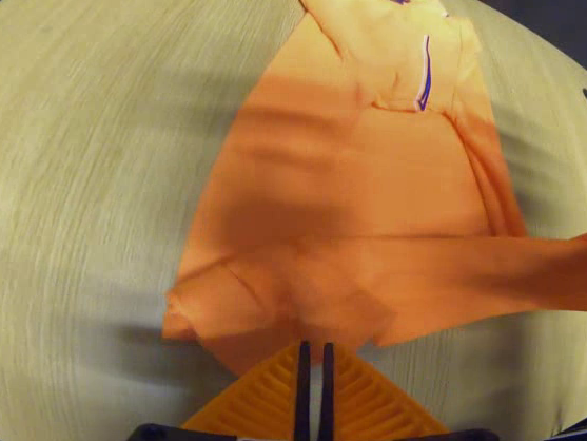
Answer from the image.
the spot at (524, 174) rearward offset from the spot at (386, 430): 22 centimeters
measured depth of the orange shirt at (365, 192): 25 centimeters
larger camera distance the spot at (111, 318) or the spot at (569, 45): The spot at (569, 45)
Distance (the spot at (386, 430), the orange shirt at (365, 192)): 20 centimeters
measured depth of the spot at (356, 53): 30 centimeters
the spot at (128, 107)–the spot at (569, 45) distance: 81 centimeters
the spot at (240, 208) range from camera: 23 centimeters
